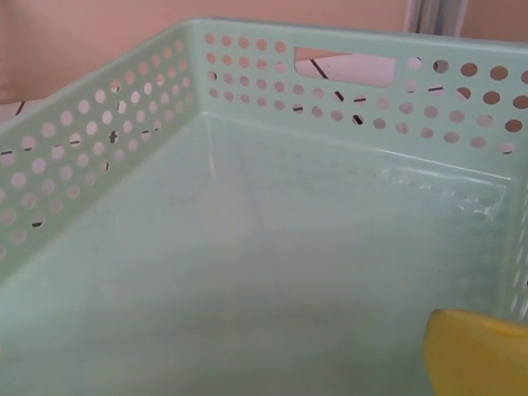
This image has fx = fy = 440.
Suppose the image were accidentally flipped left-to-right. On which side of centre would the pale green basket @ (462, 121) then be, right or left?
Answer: left
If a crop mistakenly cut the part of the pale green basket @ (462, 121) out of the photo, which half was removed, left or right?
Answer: right
